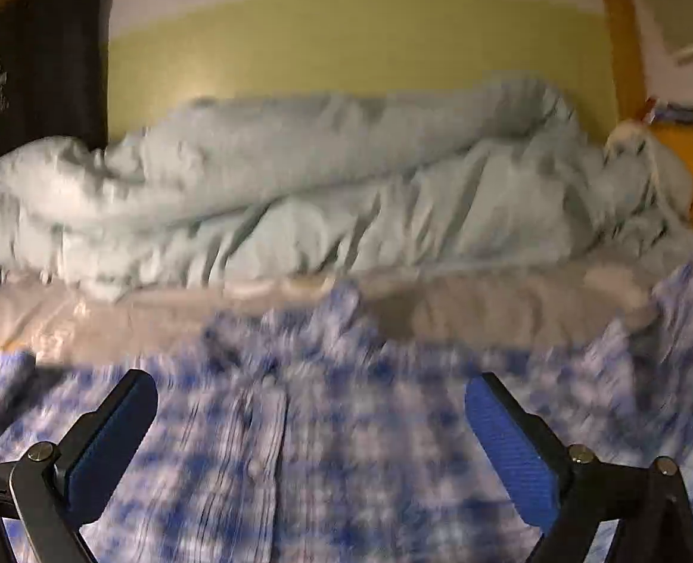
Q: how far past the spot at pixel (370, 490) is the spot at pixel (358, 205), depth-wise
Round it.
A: About 28 cm.
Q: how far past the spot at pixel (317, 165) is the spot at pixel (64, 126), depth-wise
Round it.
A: About 20 cm.
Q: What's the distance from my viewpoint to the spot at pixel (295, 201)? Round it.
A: Roughly 51 cm.
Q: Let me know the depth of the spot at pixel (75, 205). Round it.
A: Close to 47 cm.
